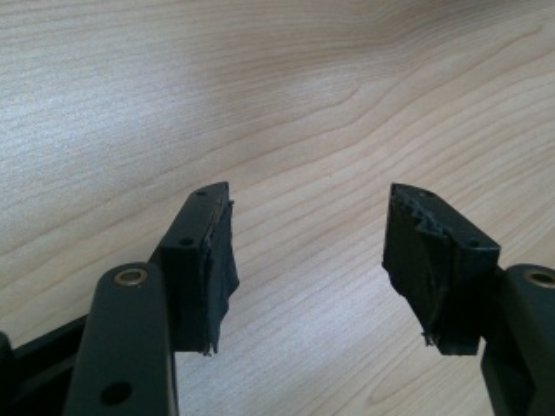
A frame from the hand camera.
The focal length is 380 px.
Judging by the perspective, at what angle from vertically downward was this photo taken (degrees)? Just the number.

27

